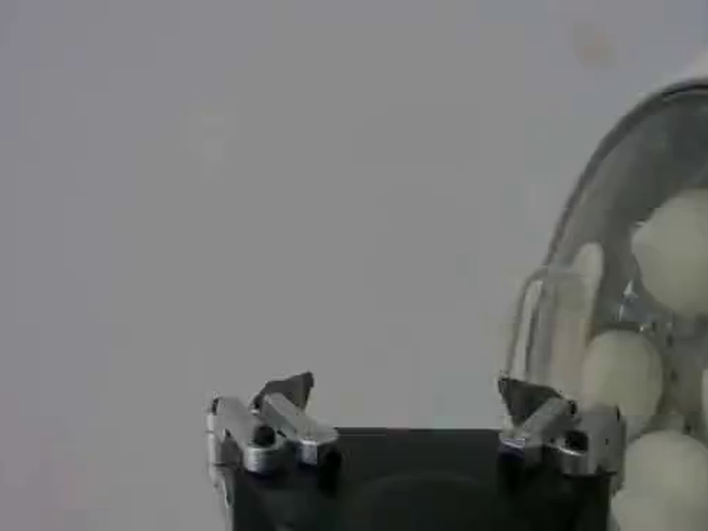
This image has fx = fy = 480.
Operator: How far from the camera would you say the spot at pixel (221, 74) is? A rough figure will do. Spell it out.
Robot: twenty-three inches
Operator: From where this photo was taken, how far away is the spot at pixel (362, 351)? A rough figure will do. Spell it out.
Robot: twenty-three inches
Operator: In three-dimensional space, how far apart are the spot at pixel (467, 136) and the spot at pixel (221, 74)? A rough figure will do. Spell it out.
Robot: twelve inches
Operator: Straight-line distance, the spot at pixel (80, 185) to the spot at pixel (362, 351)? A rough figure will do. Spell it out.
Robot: sixteen inches
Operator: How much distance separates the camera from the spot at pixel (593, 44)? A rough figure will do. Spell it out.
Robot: twenty-two inches
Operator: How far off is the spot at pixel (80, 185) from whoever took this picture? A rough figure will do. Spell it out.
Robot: twenty-three inches
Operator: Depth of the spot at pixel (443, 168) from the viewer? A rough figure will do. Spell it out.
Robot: twenty-two inches
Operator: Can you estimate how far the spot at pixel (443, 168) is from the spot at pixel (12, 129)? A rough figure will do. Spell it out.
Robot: twenty inches
